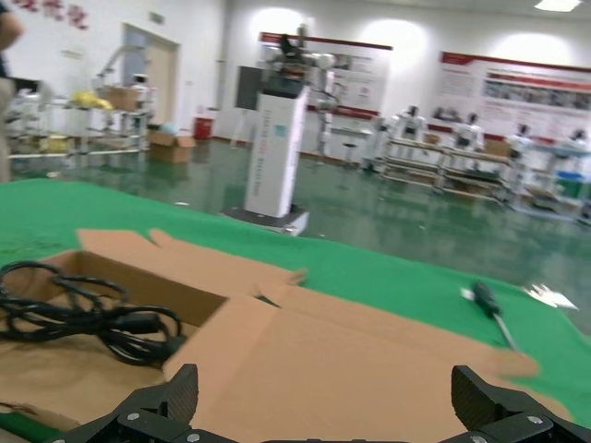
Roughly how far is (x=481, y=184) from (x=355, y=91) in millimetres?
2675

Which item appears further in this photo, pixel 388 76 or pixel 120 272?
pixel 388 76

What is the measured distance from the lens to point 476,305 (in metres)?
0.609

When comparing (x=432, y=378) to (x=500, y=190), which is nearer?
(x=432, y=378)

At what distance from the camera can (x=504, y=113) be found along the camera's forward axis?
594.7cm

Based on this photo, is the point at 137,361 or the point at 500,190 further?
the point at 500,190

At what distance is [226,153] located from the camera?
21.343 feet

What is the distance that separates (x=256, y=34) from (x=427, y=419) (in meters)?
7.430

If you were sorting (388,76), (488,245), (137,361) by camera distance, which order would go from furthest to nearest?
(388,76) → (488,245) → (137,361)

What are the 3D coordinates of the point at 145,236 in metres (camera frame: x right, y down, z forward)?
(-0.282, 0.024, 0.670)

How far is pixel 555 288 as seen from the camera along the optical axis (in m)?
2.967

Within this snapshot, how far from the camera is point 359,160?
6.527 meters

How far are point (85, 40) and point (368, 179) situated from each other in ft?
15.288

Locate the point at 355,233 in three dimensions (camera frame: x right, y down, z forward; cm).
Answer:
(56.2, 9.2, 354.8)

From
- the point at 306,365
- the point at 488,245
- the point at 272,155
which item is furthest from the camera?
the point at 488,245

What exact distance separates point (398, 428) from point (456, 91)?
6778 mm

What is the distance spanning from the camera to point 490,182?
5800 mm

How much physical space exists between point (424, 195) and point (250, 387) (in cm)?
569.8

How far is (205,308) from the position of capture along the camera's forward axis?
0.435 m

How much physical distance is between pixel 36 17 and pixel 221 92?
10.470ft

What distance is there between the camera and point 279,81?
2474 mm

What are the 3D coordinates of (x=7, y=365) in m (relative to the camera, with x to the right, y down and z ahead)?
(-0.266, 0.131, 0.329)

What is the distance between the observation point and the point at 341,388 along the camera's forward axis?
0.306 m
